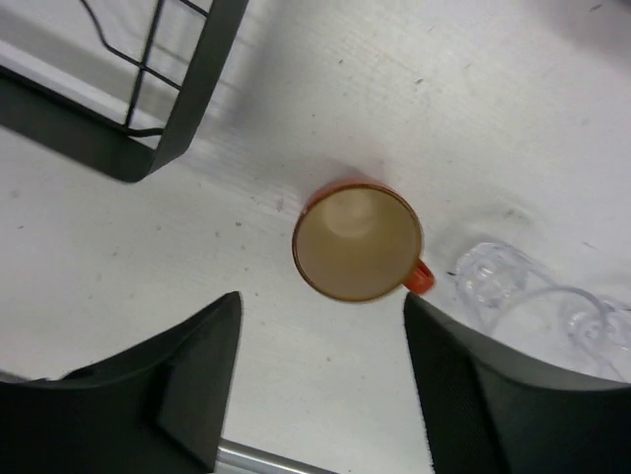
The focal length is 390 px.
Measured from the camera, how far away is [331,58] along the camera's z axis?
0.20 m

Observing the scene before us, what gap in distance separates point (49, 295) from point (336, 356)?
0.20 meters

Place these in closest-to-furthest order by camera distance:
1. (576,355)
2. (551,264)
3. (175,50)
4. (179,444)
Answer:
1. (179,444)
2. (175,50)
3. (551,264)
4. (576,355)

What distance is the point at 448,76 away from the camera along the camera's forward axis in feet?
0.69

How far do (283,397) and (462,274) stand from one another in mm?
167

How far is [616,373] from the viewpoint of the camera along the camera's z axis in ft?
1.00

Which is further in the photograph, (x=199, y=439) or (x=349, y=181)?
(x=349, y=181)

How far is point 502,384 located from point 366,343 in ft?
0.73

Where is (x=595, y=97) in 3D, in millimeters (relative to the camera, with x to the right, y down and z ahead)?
(154, -82, 216)

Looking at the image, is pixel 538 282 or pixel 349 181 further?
pixel 538 282

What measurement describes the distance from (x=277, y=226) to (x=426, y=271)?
0.10 metres

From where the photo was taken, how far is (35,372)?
289 millimetres

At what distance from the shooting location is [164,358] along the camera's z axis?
86mm

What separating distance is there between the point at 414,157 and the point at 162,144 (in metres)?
0.14

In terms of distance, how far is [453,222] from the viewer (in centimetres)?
24.6

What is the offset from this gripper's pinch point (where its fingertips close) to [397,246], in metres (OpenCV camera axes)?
(0.043, -0.016, 0.068)

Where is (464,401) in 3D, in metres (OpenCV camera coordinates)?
(0.031, 0.035, 0.084)

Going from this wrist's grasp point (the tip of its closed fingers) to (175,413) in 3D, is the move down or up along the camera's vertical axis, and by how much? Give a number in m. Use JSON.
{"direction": "down", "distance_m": 0.020}

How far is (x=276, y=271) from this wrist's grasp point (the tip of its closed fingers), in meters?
0.11

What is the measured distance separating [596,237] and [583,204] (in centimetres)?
2.8

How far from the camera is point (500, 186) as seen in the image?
237 mm

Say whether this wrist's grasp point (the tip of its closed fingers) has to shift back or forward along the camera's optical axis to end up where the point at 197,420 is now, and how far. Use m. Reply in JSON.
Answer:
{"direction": "back", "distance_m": 0.049}

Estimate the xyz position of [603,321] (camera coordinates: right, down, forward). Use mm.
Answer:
(207, 58, 283)

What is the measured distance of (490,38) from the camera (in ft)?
0.66

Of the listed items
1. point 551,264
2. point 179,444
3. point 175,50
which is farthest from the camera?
point 551,264

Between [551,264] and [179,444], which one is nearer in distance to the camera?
[179,444]

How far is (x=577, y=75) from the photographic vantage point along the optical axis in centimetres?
21.1
